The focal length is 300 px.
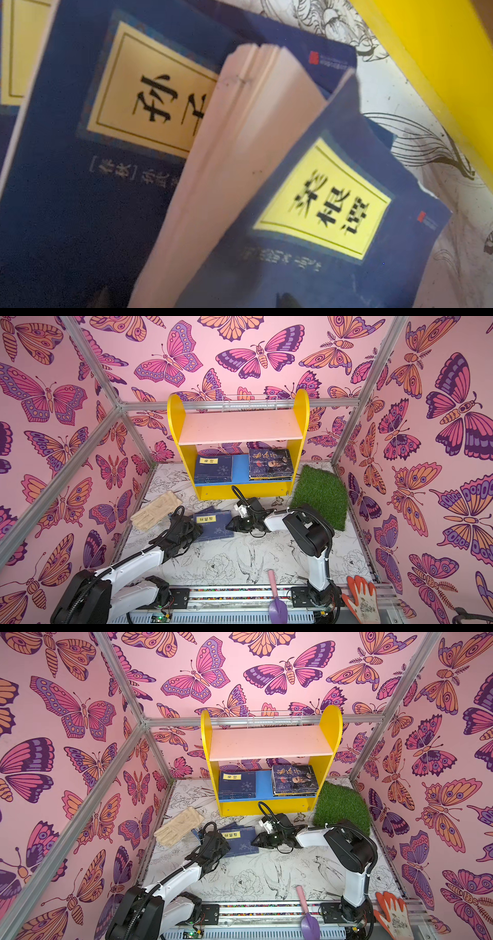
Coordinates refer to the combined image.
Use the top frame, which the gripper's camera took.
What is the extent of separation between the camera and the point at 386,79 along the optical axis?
0.25 m

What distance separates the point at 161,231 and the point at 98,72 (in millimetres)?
48

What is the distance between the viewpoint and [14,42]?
0.229 ft

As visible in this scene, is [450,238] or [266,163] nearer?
[266,163]

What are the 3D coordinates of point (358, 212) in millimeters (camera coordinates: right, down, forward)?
(48, 24, 147)

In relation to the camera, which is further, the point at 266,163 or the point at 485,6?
the point at 485,6

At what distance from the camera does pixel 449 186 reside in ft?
1.06

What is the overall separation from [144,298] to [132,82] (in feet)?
0.19

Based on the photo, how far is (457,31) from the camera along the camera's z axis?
302mm

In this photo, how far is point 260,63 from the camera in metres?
0.09

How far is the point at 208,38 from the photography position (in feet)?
0.32

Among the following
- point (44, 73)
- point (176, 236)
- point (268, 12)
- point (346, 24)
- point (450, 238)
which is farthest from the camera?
point (450, 238)

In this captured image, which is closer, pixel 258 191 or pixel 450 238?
pixel 258 191

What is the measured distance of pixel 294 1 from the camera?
0.593ft

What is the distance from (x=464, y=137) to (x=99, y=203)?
13.42 inches

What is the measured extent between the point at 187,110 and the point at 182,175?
20mm

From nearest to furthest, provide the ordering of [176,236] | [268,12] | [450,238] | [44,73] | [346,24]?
[44,73] → [176,236] → [268,12] → [346,24] → [450,238]

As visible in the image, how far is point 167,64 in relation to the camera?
88 mm

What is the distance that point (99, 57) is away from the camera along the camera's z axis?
0.241 ft

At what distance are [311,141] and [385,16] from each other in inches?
6.15

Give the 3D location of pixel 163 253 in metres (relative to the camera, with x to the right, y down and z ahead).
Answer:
(-0.025, 0.027, 0.086)

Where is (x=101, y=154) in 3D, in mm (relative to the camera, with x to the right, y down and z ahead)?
(-41, 0, 79)

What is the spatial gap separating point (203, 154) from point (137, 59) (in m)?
0.03
